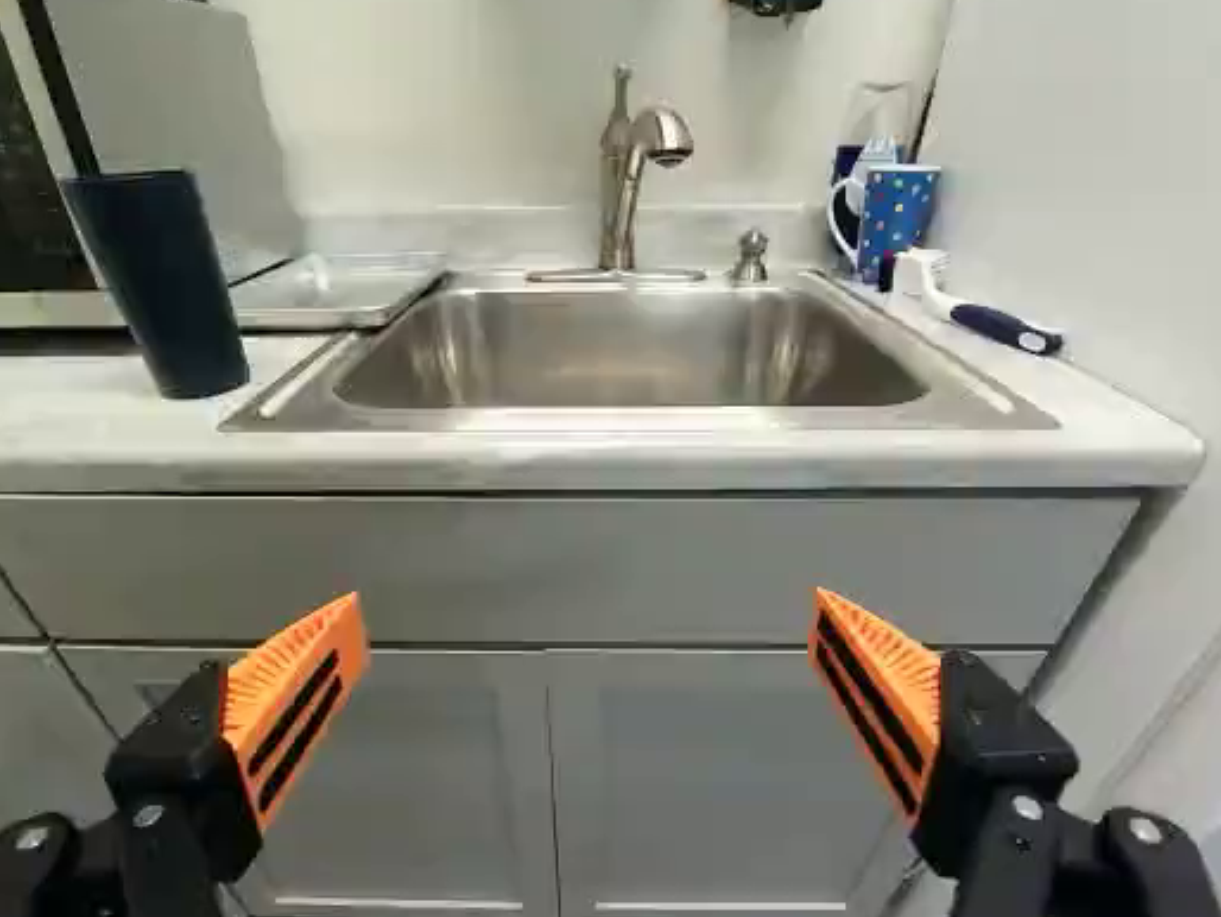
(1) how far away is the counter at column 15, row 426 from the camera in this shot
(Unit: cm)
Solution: Roughly 45.0 cm
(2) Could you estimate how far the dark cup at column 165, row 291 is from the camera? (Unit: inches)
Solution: Roughly 17.2 in
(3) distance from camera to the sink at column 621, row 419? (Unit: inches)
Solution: Roughly 17.2 in
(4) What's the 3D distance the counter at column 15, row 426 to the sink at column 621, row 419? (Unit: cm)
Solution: Roughly 48.8 cm
